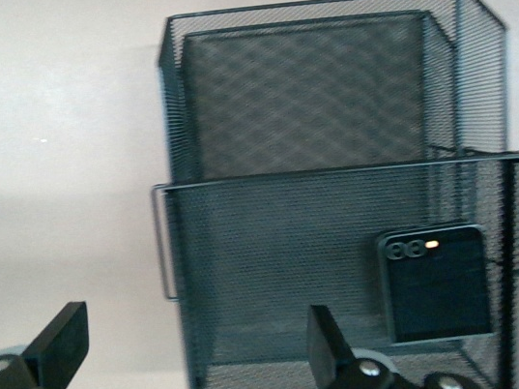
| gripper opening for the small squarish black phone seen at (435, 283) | 7.2 cm |
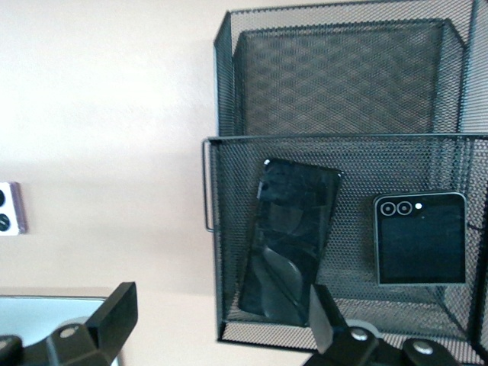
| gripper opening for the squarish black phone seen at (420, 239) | 7.1 cm |
